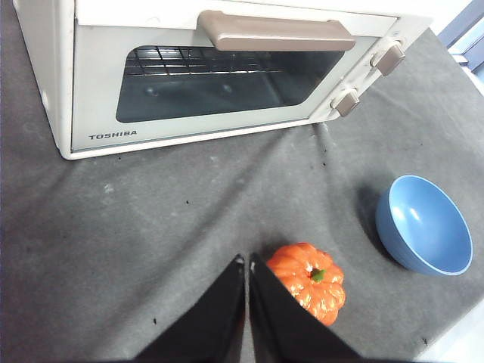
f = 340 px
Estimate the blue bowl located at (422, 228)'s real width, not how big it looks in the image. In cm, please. Best guess: 13.0 centimetres.
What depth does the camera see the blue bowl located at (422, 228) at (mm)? Somewhere near 496 millimetres.
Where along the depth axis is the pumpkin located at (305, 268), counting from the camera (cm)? I'd say 34.2 centimetres.
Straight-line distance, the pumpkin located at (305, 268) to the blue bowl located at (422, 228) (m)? About 0.248 metres.
